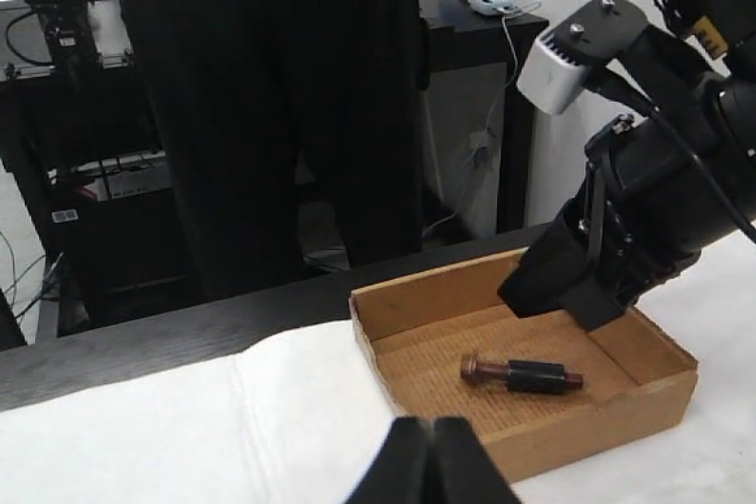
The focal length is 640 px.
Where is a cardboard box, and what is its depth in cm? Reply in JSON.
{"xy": [423, 319], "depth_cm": 45.5}
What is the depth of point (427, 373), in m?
0.416
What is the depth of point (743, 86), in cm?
25.5
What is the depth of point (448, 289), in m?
0.452
